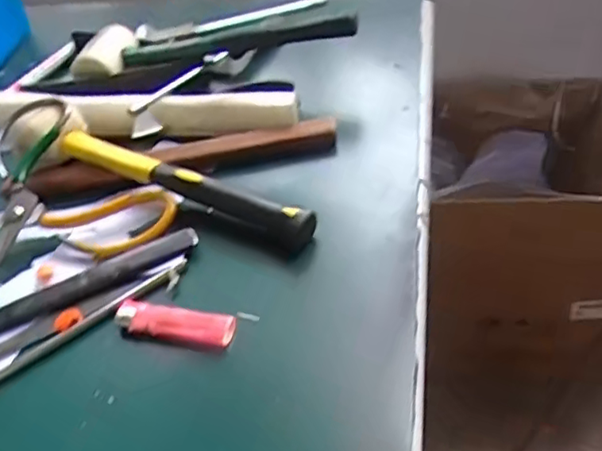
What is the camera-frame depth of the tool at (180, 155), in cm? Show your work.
Edge pixels: (27, 187), (335, 132)
Real size parallel to the image plane ≈ 26.4 cm
Size in the image = √((335 - 27)² + (187 - 132)²) = 313 px
Focal length ≈ 620 px
Depth = focal length · real size / size in the image = 620 · 26.4 / 313 = 52.3 cm
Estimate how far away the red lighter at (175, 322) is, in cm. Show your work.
Edge pixels: (115, 316), (235, 334)
Real size parallel to the image plane ≈ 7.7 cm
Size in the image = √((235 - 115)² + (334 - 316)²) = 121 px
Depth = focal length · real size / size in the image = 620 · 7.7 / 121 = 39.5 cm
